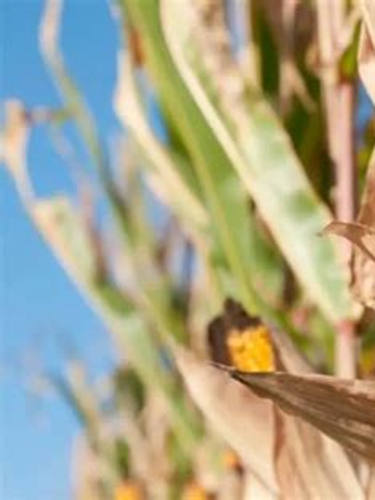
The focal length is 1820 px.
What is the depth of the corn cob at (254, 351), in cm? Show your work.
Endpoints: (227, 348), (273, 348)
Real size ≈ 3.2 cm
Size in pixels = 273 - 227 = 46 px
Depth = focal length · real size / size in pixels = 1820 · 3.2 / 46 = 126.6 cm
